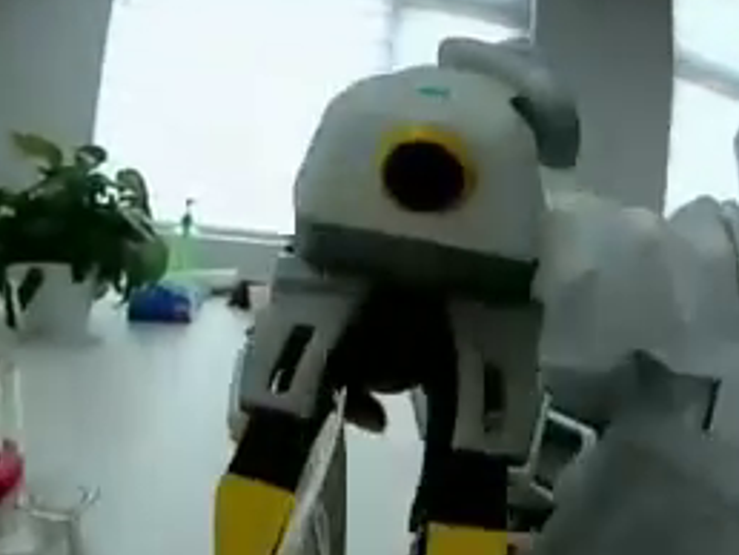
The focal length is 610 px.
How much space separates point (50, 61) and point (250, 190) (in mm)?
1111

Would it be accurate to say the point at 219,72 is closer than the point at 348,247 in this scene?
No

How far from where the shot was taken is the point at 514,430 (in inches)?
6.28

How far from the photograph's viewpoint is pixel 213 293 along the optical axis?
64.61 inches

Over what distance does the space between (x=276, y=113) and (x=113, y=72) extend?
0.739 metres

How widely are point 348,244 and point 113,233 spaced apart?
843mm

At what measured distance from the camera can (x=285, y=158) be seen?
98.11 inches

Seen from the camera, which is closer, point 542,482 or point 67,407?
point 67,407

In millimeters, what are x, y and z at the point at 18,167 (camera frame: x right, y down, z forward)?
(-1494, -575, 2359)

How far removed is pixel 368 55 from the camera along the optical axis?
2.492 meters

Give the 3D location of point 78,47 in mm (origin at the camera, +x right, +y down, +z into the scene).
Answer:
(-1201, -1103, 2363)

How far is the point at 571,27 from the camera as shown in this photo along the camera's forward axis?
2442 mm

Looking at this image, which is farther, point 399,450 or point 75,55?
point 75,55

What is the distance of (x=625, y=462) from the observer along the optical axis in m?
0.289

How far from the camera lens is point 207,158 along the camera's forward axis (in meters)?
2.463

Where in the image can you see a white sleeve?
(686, 284)

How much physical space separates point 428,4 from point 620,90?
0.885 metres

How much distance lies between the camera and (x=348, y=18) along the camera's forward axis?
2476 mm
